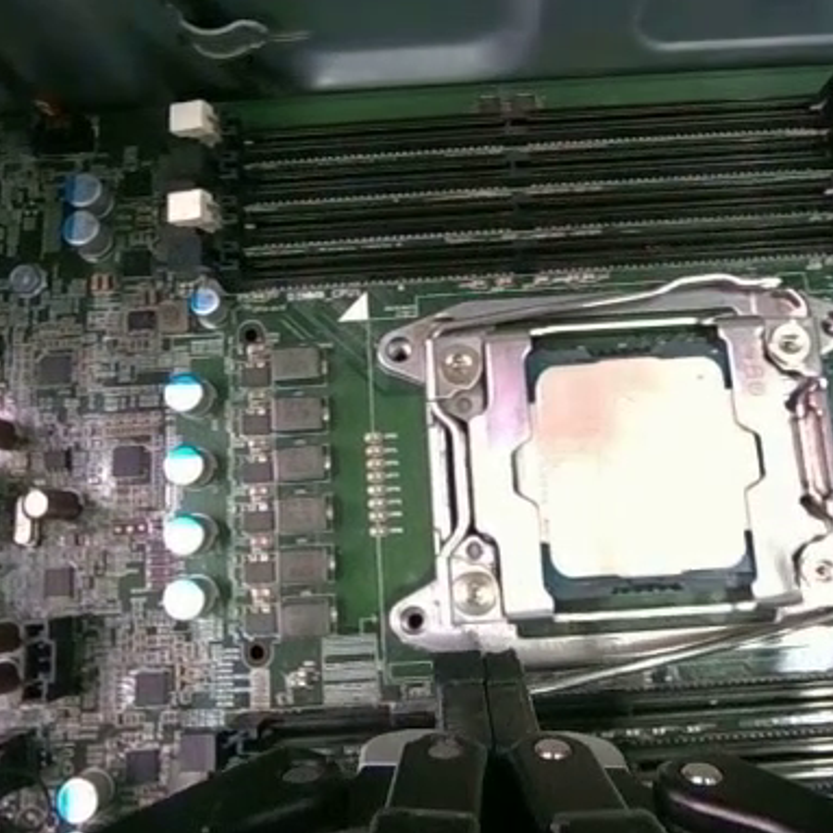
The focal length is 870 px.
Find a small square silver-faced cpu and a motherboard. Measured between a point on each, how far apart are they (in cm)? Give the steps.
Small square silver-faced cpu: pixel (636, 466), depth ≈ 17.3 cm
Motherboard: pixel (279, 346), depth ≈ 18.7 cm
Difference in the image plane ≈ 7.8 cm
Depth difference = 18.7 - 17.3 = 1.4 cm
Straight-line distance = √(difference in the image plane² + depth difference²) = √(7.8² + 1.4²) = 7.9 cm
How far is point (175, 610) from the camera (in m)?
0.167
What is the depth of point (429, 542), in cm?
17.7
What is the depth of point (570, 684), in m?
0.169
